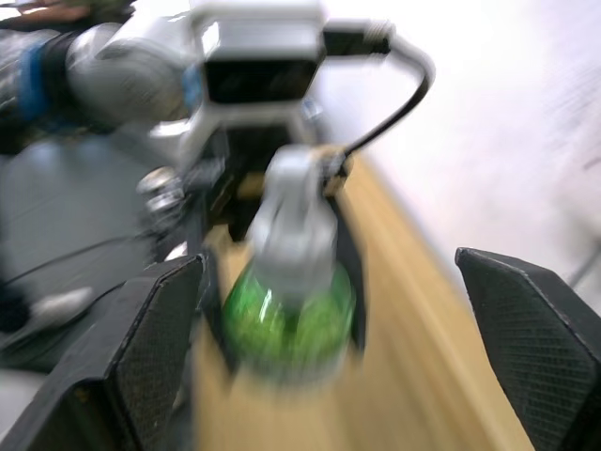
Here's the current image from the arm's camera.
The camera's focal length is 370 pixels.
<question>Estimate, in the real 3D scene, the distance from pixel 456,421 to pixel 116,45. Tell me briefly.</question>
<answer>Around 38.1 centimetres, point to point.</answer>
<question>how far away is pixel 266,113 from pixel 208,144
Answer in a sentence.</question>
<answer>That's roughly 3.3 centimetres.</answer>
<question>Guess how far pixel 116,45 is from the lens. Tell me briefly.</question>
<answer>Estimated at 22.9 centimetres.</answer>
